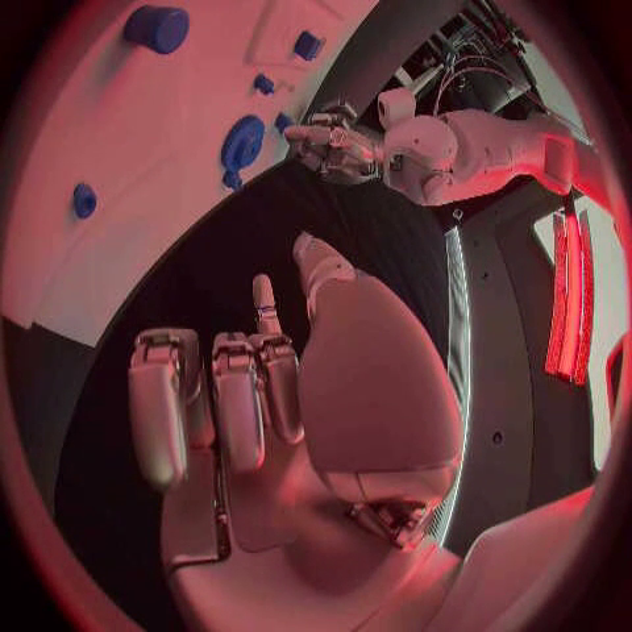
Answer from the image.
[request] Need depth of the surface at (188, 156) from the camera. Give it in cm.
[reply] 11.3 cm
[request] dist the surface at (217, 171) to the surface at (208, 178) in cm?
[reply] 1.4 cm
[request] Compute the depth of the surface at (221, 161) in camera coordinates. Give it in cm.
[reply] 15.6 cm
